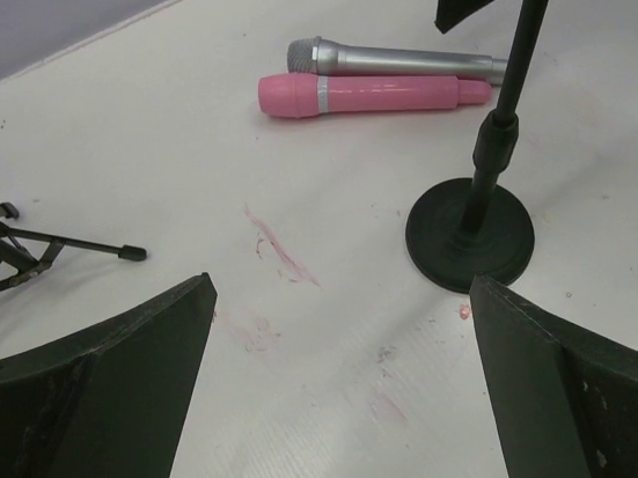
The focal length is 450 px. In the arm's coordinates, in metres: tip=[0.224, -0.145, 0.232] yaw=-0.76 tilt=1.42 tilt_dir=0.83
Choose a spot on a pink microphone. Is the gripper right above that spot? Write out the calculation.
Pink microphone: pixel (290, 95)
Going straight down, the gripper lands at: (374, 408)
Gap right in the picture ≈ -0.078 m
Gap up in the picture ≈ 0.286 m
Picture right, in the arm's axes = (cos(yaw), sin(yaw)) = (cos(-0.76), sin(-0.76)) = (0.725, -0.689)
Picture up, in the arm's axes = (-sin(yaw), cos(yaw)) = (0.689, 0.725)
Move = gap right · picture right + gap up · picture up = -0.078 · (0.725, -0.689) + 0.286 · (0.689, 0.725) = (0.141, 0.261) m
Goal = tip + move = (0.224, -0.145) + (0.141, 0.261) = (0.365, 0.116) m
Distance to move = √(0.141² + 0.261²) = 0.297 m
Lined up (within 0.02 m)? 0.297 ≥ 0.02, so no
